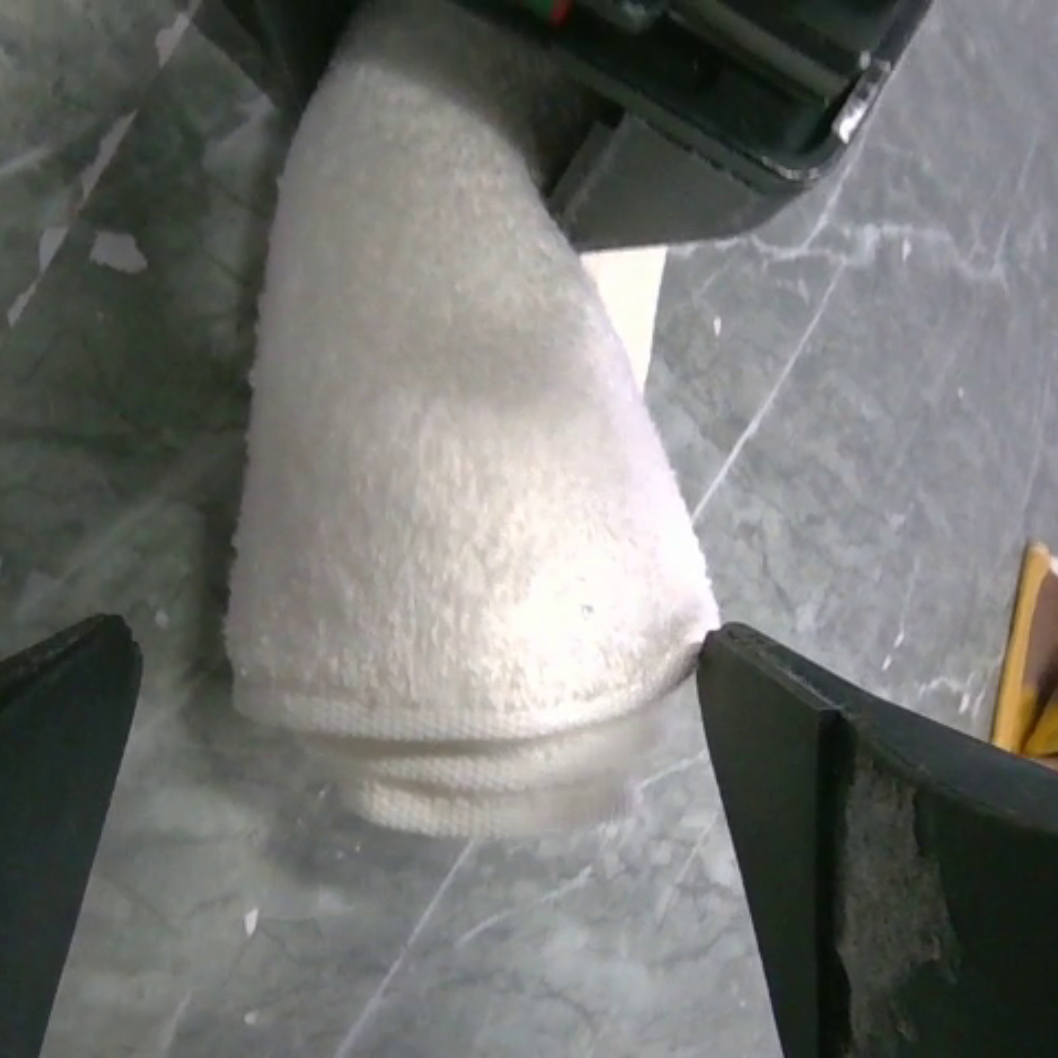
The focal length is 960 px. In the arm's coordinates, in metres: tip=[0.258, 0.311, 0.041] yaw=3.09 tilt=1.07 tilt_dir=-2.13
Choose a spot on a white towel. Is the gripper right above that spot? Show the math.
White towel: at (470, 611)
Where the gripper would land: (414, 644)
Error right in the image ≈ -0.006 m (as if seen from straight overhead; perspective puts the point's pixel right of the landing spot)
Error up in the image ≈ 0.007 m
Image right, in the arm's axes = (cos(yaw), sin(yaw)) = (cos(3.09), sin(3.09)) = (-0.999, 0.052)
Image up, in the arm's axes = (-sin(yaw), cos(yaw)) = (-0.052, -0.999)
Move = error right × image right + error up × image up = -0.006 × (-0.999, 0.052) + 0.007 × (-0.052, -0.999) = (0.006, -0.007) m
Target = tip + move = (0.258, 0.311) + (0.006, -0.007) = (0.264, 0.304) m
Length of the move = √(0.006² + (-0.007)²) = 0.009 m
Lined up (within 0.02 m)? 0.009 < 0.02, so yes
